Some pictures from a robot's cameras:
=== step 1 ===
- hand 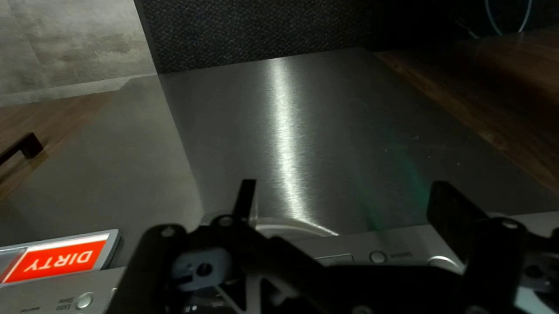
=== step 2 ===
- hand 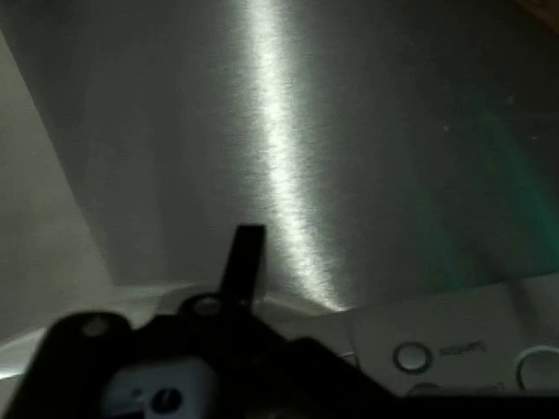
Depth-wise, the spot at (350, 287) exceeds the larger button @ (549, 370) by 6.4 cm.
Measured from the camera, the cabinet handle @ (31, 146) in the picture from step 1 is 53.2 cm away.
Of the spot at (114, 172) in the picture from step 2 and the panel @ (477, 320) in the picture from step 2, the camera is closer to the panel @ (477, 320) in the picture from step 2.
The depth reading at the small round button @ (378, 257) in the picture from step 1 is 23.7 cm.
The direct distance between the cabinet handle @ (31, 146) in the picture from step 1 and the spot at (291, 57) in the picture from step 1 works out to 55.9 cm.
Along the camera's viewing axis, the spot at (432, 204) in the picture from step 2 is 30.1 cm out.
